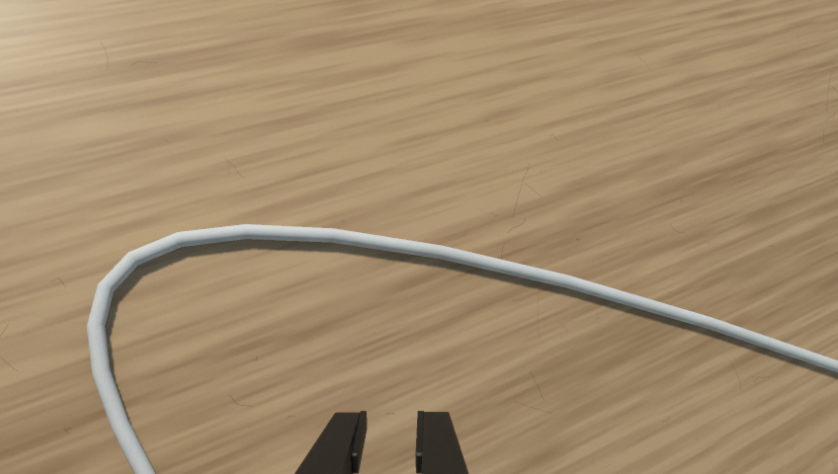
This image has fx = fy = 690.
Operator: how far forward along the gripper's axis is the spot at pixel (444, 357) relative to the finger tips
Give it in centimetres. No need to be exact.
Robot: 10 cm
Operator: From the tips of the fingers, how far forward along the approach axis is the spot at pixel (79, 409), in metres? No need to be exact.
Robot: 0.06 m
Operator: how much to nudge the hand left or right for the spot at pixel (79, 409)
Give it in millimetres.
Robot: left: 102 mm
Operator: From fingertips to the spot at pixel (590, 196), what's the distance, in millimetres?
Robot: 179 mm
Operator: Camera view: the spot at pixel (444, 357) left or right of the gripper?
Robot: right
